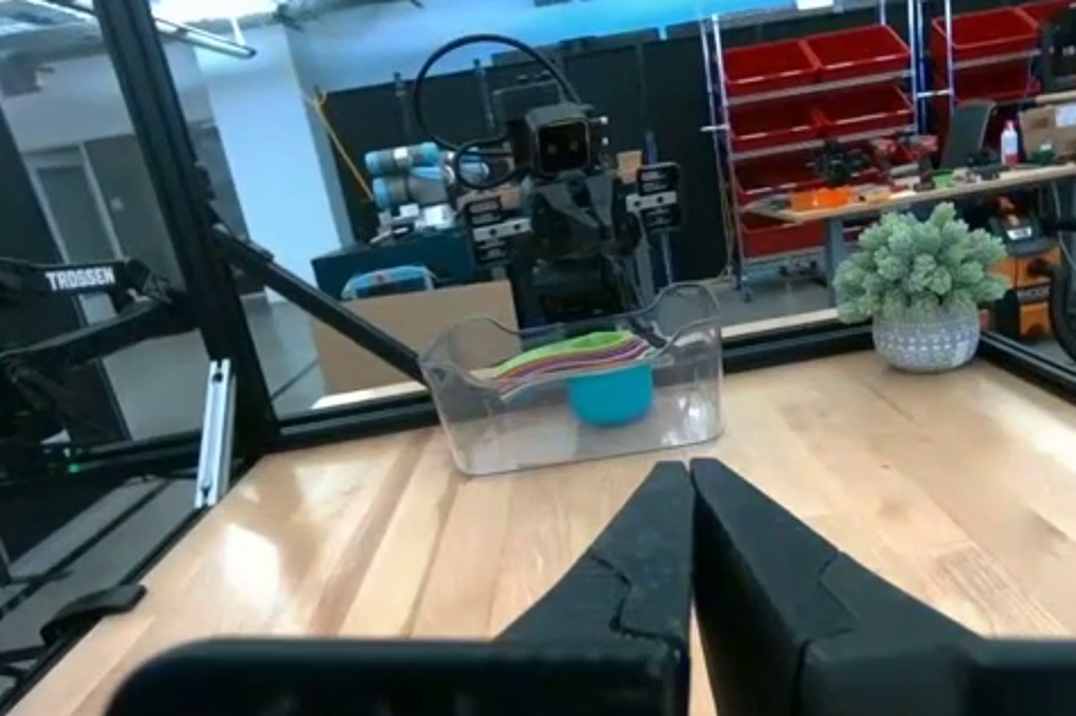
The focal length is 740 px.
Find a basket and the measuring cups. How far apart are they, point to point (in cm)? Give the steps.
Basket: pixel (478, 432), depth ≈ 59.0 cm
Measuring cups: pixel (604, 376), depth ≈ 56.6 cm
Offset across the image ≈ 11.1 cm
Depth offset = 59.0 − 56.6 = 2.4 cm
Total distance = √(offset across the image² + depth offset²) = √(11.1² + 2.4²) = 11.4 cm
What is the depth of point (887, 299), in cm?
63.1
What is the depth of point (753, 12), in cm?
370.3
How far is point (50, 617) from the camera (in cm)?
49.2
